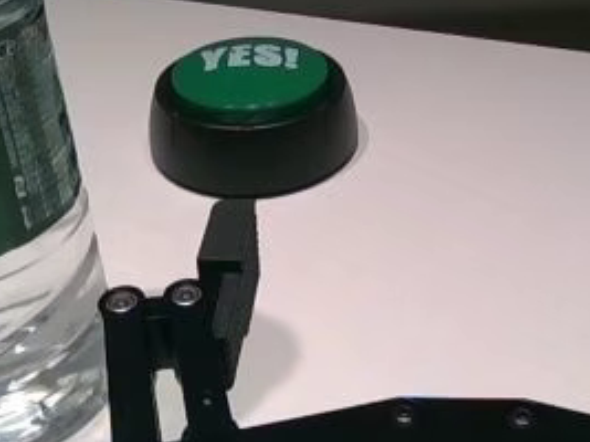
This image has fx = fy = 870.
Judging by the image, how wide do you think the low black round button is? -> Approx. 8.1 centimetres.
